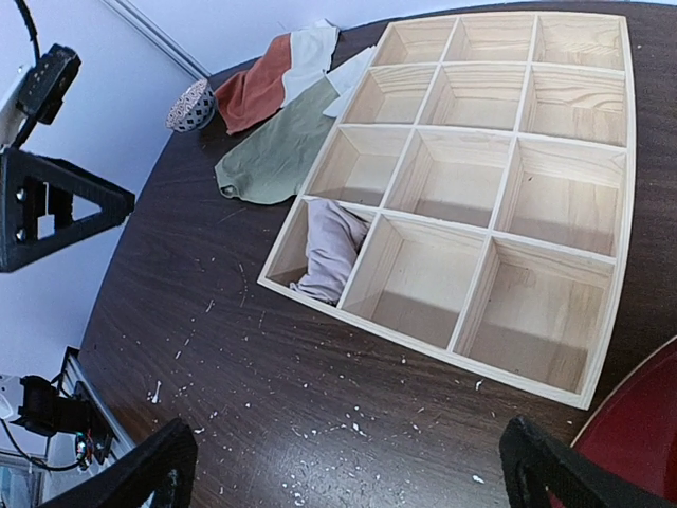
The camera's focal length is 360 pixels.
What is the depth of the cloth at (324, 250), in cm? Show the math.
Actual size ~ 7.6 cm
Edges: (307, 294), (341, 208)
Size in the image = sqrt((341 - 307)**2 + (294 - 208)**2) = 92 px
Distance = focal length * actual size / size in the image = 360 * 7.6 / 92 = 29.7 cm
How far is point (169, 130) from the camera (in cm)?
74.0
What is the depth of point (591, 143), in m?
0.20
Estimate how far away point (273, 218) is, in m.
0.40
